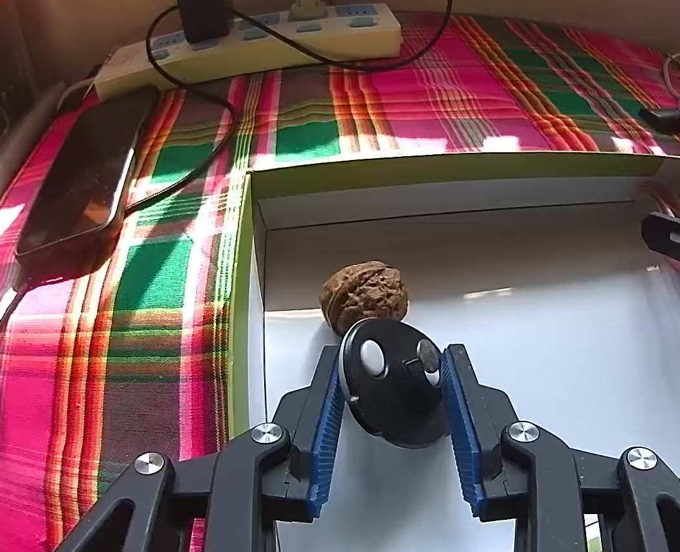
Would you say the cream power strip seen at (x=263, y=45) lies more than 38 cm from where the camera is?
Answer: nope
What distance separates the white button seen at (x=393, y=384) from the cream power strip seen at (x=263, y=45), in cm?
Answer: Just about 26 cm.
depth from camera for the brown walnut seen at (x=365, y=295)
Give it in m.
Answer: The camera is 0.13 m from the brown walnut seen at (x=365, y=295).
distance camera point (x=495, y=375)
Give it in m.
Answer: About 0.13 m.
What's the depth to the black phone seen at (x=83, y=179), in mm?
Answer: Maybe 194 mm.
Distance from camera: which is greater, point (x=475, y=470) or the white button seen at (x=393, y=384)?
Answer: the white button seen at (x=393, y=384)
